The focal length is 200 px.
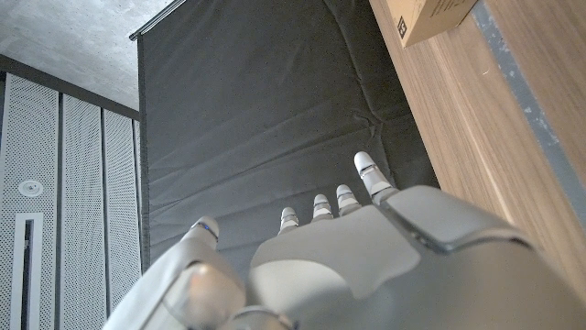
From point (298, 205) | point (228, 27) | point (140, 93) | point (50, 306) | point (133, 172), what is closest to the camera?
point (298, 205)

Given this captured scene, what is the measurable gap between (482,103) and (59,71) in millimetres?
1746

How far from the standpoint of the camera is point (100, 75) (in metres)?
1.175

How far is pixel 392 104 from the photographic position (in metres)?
0.505

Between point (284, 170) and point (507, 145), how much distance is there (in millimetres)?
413

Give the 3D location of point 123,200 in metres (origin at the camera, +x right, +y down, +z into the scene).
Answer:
(-0.999, 0.166, 1.231)

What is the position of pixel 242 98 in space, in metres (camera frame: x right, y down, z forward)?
(-0.144, -0.205, 0.633)

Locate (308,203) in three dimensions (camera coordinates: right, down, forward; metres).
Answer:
(0.050, 0.077, 0.521)

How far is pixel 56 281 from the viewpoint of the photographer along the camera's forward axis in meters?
0.931

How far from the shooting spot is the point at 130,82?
1.261 metres

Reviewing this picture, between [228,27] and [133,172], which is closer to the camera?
[228,27]

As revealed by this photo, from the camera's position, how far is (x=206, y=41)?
0.733 metres

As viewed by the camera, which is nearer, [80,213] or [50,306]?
[50,306]

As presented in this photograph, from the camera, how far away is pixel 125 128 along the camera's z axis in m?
1.364

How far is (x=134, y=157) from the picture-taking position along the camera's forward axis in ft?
4.425

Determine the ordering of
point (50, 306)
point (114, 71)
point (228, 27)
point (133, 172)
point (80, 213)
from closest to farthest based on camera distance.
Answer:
point (228, 27)
point (50, 306)
point (80, 213)
point (114, 71)
point (133, 172)

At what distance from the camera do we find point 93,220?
3.585 ft

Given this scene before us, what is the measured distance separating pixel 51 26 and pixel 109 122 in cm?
49.7

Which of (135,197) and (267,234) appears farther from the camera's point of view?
(135,197)

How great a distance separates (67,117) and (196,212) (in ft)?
3.675

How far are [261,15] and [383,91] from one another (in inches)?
18.00

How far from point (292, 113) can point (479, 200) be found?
1.395 feet

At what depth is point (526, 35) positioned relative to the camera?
179 millimetres
